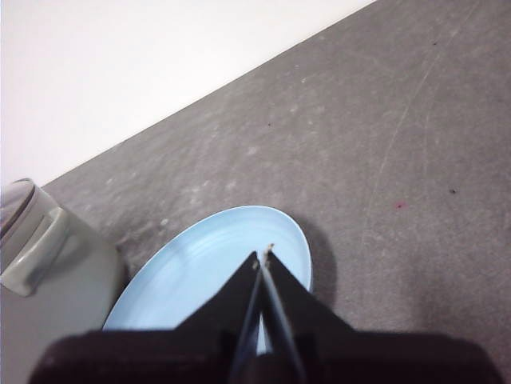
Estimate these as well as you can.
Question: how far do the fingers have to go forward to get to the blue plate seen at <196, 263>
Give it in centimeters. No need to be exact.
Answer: About 19cm.

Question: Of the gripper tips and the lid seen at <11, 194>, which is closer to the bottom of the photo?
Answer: The gripper tips.

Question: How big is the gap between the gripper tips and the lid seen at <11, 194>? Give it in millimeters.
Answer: About 358mm.

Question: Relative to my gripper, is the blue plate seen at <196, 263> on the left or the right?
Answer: Left.

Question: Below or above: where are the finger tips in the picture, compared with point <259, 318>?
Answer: Above.

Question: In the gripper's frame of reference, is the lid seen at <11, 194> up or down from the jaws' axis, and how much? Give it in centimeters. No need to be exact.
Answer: Down 7cm.

